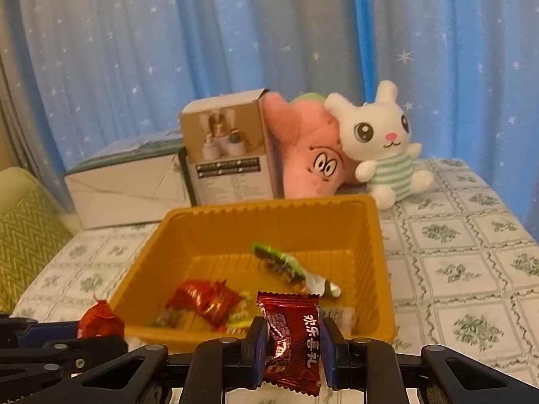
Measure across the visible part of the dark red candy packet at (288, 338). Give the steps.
Real size ~ 4.3 cm
Edges: (288, 293), (289, 390)
Size in pixels = sqrt((289 - 288)**2 + (390 - 293)**2) = 97 px
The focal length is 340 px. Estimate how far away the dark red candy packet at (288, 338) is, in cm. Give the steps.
Distance = focal length * real size / size in pixels = 340 * 4.3 / 97 = 15.1 cm
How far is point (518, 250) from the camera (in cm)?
37.0
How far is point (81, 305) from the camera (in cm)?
40.5
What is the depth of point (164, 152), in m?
0.506
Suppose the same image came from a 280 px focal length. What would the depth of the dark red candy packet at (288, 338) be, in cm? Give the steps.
Distance = focal length * real size / size in pixels = 280 * 4.3 / 97 = 12.4 cm
